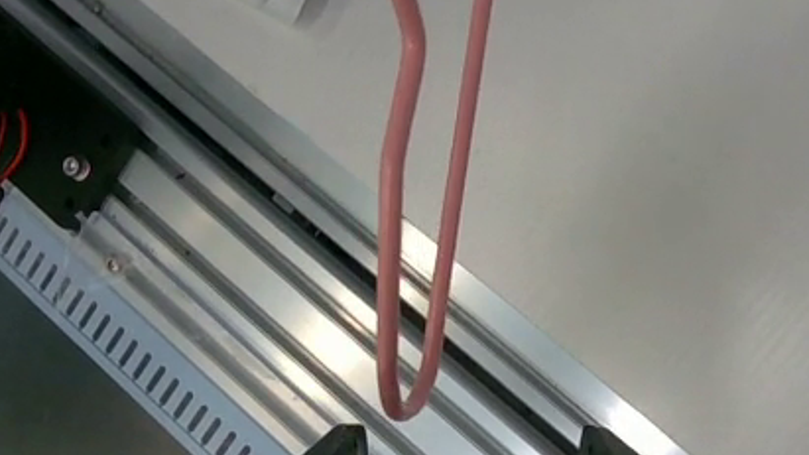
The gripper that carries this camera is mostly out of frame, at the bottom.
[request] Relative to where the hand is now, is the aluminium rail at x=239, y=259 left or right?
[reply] left
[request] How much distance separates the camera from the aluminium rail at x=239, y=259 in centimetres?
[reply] 40 centimeters
